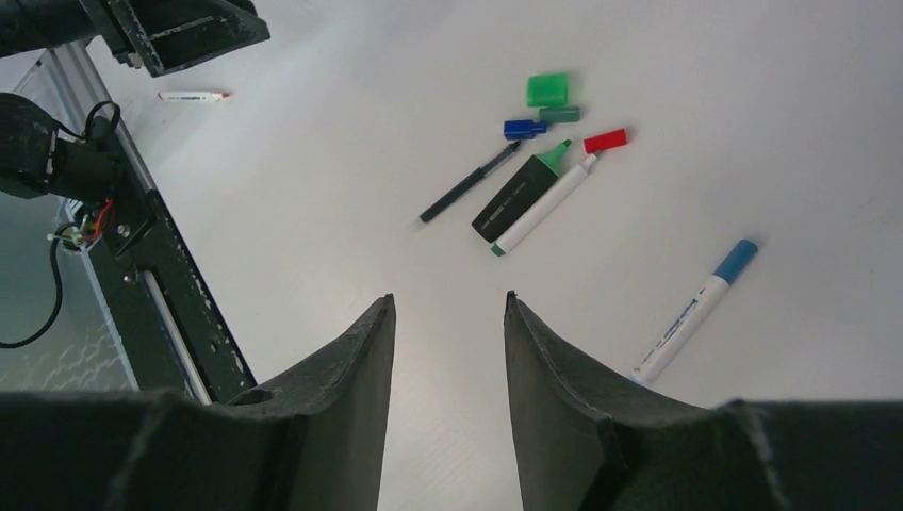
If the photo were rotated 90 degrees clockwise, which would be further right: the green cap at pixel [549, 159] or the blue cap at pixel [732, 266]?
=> the green cap
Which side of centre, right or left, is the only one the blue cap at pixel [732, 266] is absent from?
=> left
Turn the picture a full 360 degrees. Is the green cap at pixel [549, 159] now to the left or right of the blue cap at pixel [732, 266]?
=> left
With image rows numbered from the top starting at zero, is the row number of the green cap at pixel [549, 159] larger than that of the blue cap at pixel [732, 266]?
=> no
